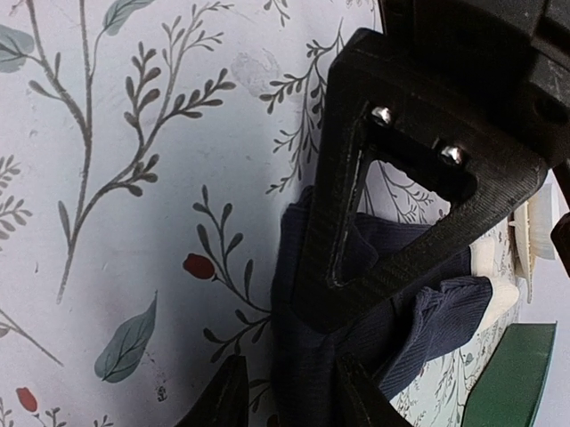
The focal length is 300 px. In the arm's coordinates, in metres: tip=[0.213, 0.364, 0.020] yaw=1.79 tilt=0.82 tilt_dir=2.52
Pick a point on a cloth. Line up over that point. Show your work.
Cloth: pixel (299, 374)
Where the gripper would land: (290, 366)
Offset right in the picture ≈ -0.001 m
Offset up in the picture ≈ 0.000 m
Picture right, in the arm's axes = (cos(yaw), sin(yaw)) = (cos(1.79), sin(1.79)) = (-0.217, 0.976)
Picture up, in the arm's axes = (-sin(yaw), cos(yaw)) = (-0.976, -0.217)
Move = offset right × picture right + offset up × picture up = -0.001 × (-0.217, 0.976) + 0.000 × (-0.976, -0.217) = (0.000, -0.001) m
New position = tip + move = (0.213, 0.364) + (0.000, -0.001) = (0.213, 0.363) m
Length of the move = √(0.000² + (-0.001)²) = 0.001 m
Lined up before the move (within 0.02 m)? 0.001 < 0.02, so yes
